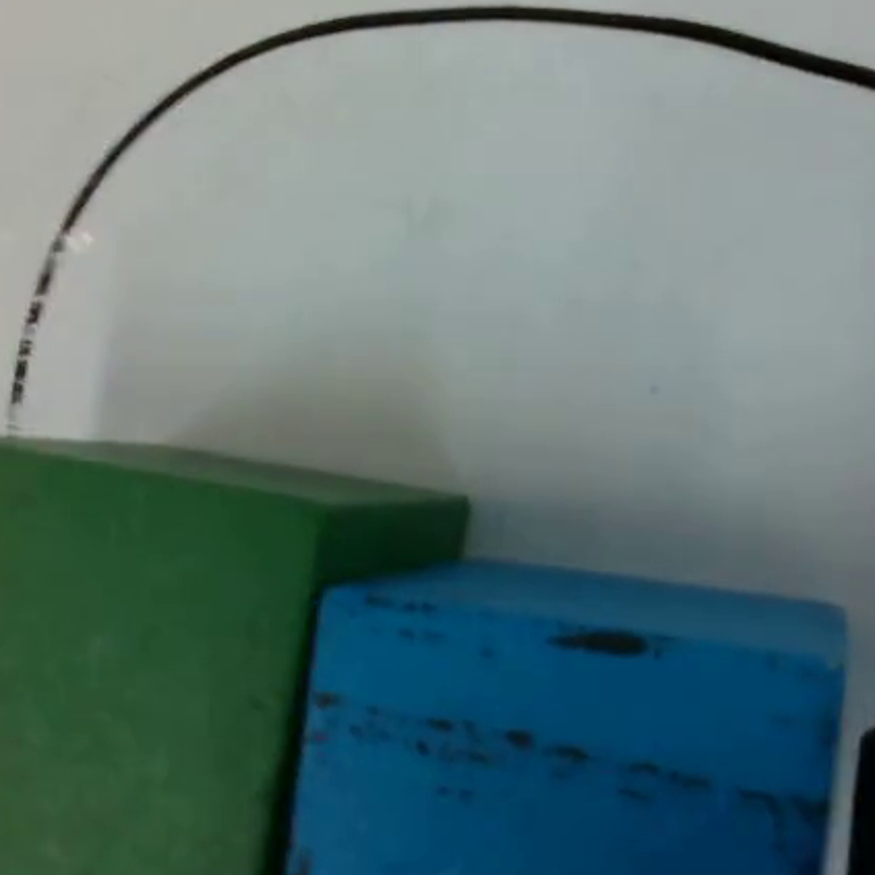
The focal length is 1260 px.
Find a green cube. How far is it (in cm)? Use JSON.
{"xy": [79, 758], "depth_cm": 13.1}
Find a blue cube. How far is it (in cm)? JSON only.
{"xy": [547, 749], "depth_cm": 11.7}
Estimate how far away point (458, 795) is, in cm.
11.9
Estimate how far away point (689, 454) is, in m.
0.165
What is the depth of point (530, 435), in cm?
17.1
